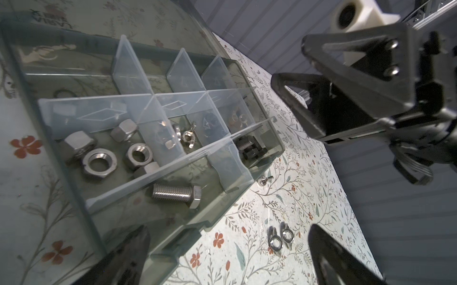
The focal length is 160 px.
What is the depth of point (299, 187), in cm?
39.8
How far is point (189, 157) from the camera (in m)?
0.157
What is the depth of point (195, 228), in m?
0.145
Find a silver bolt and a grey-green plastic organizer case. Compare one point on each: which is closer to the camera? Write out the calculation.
Silver bolt: at (188, 195), depth ≈ 17.3 cm
Grey-green plastic organizer case: at (203, 98), depth ≈ 20.8 cm
Compare the depths: 17.3 < 20.8
Answer: silver bolt
